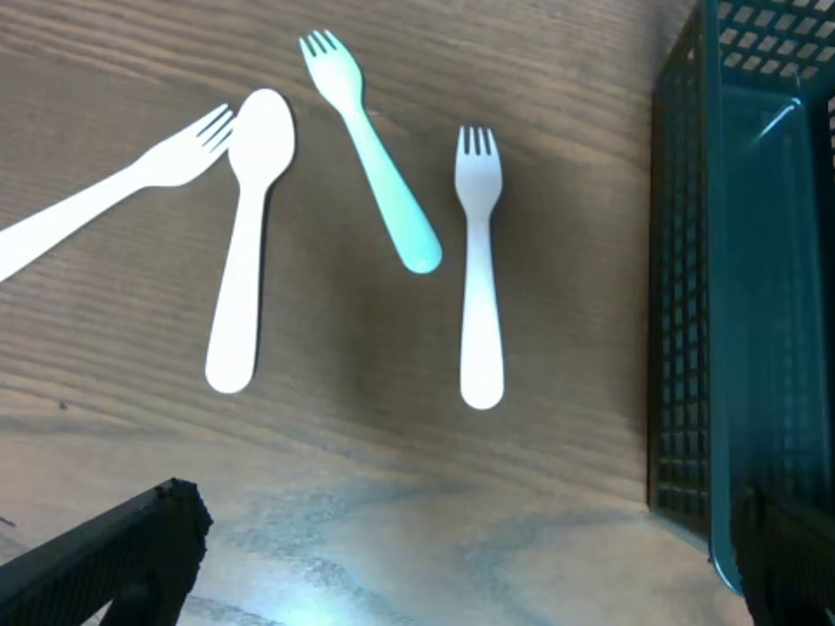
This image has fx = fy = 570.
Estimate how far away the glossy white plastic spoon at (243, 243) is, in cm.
31.1
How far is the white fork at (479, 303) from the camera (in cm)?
32.2
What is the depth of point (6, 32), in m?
0.31
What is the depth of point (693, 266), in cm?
25.7
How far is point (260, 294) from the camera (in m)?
0.29
